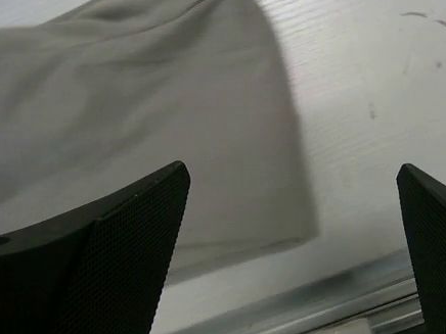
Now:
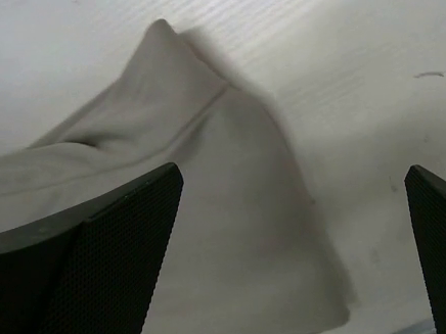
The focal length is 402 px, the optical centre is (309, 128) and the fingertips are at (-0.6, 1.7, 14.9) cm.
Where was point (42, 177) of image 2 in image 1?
[51, 42]
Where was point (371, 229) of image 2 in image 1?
[348, 151]
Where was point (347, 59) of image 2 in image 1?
out of view
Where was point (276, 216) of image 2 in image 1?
[263, 123]
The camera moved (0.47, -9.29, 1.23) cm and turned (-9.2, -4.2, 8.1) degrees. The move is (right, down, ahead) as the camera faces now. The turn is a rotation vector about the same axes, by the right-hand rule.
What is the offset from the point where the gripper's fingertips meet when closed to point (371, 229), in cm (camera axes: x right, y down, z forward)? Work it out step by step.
Same point in image 1: (348, 151)
Lens distortion: small
Corrected for the turn = (348, 151) rotated by (9.2, 4.2, -8.1) degrees = (377, 78)
Parallax in y = 78 - 229 = -151 px
Pixels from centre = 78 - 128 = -50 px
Depth = (focal length * move down - pixels from centre * move ahead) / parallax = (402 * (-9.29) - (-50) * 1.23) / (-151) = (-3734.58 - (-61.5)) / (-151) = -3673.08 / (-151) = 24.3 cm
Right of the camera = (x - centre x) * depth / focal length = (371 - 309) * 24.3 / 402 = 3.7 cm
Down from the camera = (y - centre y) * depth / focal length = (229 - 128) * 24.3 / 402 = 6.1 cm
Offset = (right, down, depth) - fingertips = (3.7, 6.1, 24.3) - (-0.6, 1.7, 14.9) = (4.3, 4.4, 9.4) cm
Is that point where the fingertips would close? no
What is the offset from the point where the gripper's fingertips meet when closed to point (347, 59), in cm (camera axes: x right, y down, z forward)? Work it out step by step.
Same point in image 1: out of view, so can't triangulate
Estimated depth ≈ 22.5 cm
Right of the camera = (x - centre x) * depth / focal length = (347 - 309) * 22.5 / 402 = 2.1 cm
Down from the camera = (y - centre y) * depth / focal length = (59 - 128) * 22.5 / 402 = -3.9 cm
Offset = (right, down, depth) - fingertips = (2.1, -3.9, 22.5) - (-0.6, 1.7, 14.9) = (2.7, -5.6, 7.6) cm
Is that point where the fingertips would close? no
